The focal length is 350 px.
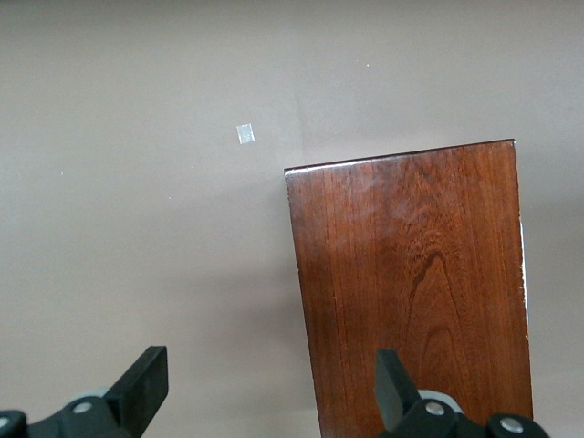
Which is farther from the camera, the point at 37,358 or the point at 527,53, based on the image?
the point at 37,358

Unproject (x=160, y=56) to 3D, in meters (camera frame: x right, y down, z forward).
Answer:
(-0.218, -0.270, 0.568)

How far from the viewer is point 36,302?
0.609 m

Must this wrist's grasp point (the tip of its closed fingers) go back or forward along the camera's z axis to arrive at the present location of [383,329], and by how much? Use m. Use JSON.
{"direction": "forward", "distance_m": 0.240}

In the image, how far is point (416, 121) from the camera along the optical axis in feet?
1.924

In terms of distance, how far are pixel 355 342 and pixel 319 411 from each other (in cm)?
9.3

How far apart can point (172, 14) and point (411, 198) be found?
48.0cm

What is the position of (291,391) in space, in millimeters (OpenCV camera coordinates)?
(-6, 304, 634)

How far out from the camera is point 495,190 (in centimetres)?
38.9

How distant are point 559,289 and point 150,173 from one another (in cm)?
74.0

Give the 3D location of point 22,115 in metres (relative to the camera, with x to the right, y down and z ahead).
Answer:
(-0.447, -0.176, 0.575)

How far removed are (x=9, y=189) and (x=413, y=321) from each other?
2.176ft

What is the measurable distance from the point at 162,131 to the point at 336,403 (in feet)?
1.576

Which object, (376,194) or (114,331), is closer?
(376,194)

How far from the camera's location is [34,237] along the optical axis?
597 mm

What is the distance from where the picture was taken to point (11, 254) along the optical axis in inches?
23.59

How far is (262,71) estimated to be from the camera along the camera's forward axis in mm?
573

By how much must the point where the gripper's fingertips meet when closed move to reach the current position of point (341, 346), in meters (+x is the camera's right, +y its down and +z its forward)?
(0.064, 0.079, 0.241)

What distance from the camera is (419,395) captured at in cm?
11.7

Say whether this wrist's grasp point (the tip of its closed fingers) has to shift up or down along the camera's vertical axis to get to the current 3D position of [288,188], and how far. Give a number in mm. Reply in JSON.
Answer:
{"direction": "up", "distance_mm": 100}

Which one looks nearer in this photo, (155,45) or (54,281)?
(155,45)

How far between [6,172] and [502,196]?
2.424 feet

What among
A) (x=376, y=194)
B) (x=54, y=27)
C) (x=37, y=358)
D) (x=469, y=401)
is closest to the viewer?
(x=376, y=194)

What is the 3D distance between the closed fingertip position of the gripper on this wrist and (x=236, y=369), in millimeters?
512

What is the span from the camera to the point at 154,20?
562mm

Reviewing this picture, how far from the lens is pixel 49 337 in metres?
0.616

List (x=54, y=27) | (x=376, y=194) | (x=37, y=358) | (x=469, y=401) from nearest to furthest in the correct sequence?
1. (x=376, y=194)
2. (x=469, y=401)
3. (x=54, y=27)
4. (x=37, y=358)
